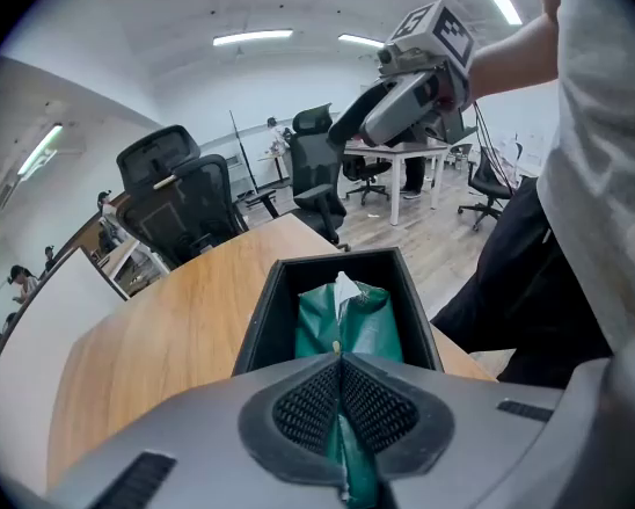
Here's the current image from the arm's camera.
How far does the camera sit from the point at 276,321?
151 mm, roughly.

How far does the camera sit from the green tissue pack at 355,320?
129 mm, roughly.

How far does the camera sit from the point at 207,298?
312 mm, roughly.

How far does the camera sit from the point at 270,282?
166 mm, roughly.

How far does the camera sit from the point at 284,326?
163 mm, roughly.

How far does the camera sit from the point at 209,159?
640 mm, roughly.

